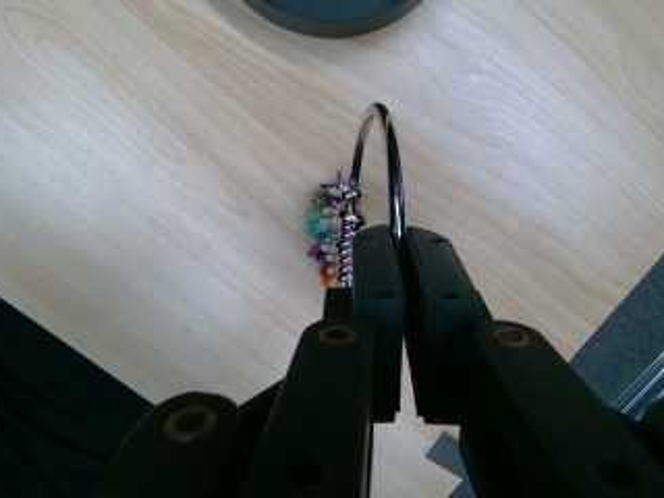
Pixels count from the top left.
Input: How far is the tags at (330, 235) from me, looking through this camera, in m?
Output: roughly 0.274 meters
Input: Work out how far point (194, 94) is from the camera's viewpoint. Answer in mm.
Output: roughly 270 millimeters
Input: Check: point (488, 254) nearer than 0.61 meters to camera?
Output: yes
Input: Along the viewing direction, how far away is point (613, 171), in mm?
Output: roughly 279 millimeters
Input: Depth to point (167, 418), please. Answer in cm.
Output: roughly 5.9 centimeters
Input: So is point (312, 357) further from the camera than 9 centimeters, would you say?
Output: no
